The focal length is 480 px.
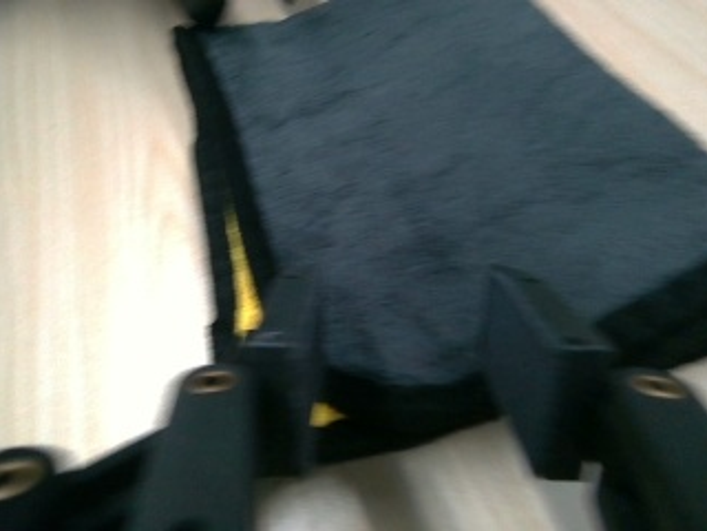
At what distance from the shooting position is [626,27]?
0.701ft

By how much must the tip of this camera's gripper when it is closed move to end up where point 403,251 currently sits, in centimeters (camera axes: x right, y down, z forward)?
(0.4, -1.0, 1.5)

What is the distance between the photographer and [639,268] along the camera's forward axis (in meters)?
0.10

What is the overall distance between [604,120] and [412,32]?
9.4 centimetres

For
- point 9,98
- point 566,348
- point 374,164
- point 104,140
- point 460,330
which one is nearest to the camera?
point 566,348

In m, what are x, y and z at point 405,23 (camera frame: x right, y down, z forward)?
(0.023, -0.108, 0.213)

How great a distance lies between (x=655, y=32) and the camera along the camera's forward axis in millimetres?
210

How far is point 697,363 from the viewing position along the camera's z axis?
126 mm

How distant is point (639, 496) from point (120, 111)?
223 millimetres

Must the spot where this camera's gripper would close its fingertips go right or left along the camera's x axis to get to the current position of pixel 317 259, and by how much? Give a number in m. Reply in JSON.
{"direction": "left", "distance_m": 0.020}

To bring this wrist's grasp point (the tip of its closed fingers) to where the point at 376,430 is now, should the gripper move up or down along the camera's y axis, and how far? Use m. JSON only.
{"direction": "down", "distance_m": 0.027}

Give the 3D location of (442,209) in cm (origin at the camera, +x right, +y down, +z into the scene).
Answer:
(2.6, -1.6, 13.8)

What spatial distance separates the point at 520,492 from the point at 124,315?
4.85 inches

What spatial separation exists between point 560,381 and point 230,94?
0.17 meters

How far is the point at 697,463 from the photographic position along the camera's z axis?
2.01 inches

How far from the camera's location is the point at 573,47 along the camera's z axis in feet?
0.64

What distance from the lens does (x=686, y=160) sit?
138mm

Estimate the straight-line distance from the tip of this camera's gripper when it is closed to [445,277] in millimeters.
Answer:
14

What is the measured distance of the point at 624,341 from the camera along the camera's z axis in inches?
3.78

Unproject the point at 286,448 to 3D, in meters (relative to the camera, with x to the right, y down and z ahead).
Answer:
(-0.010, 0.027, 0.071)

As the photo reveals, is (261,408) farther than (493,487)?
No

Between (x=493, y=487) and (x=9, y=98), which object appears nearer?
(x=493, y=487)

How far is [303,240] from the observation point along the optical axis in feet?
0.45

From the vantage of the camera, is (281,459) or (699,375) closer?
(281,459)

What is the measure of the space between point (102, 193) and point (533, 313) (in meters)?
0.17

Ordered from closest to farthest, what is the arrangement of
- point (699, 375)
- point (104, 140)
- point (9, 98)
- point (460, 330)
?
point (460, 330), point (699, 375), point (104, 140), point (9, 98)

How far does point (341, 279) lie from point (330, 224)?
0.92 inches
